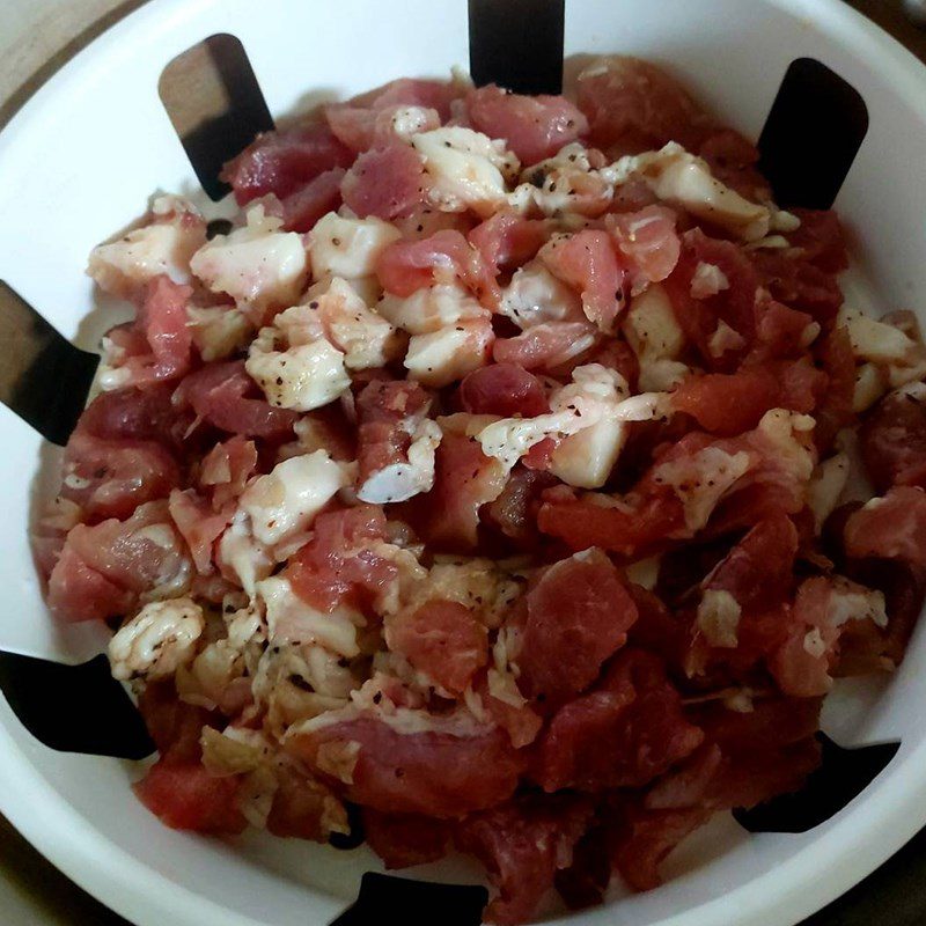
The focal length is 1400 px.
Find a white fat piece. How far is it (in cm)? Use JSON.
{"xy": [571, 414], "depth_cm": 33.7}
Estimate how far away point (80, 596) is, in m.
0.345
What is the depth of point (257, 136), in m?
0.402
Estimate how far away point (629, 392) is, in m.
0.353
